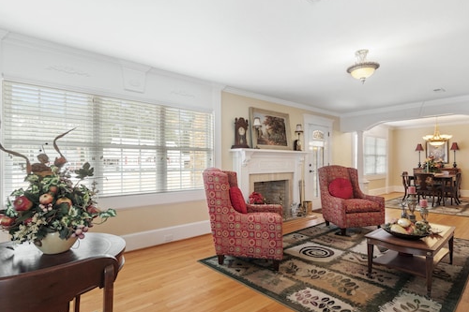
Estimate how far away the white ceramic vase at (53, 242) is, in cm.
129.9
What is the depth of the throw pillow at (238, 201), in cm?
310.3
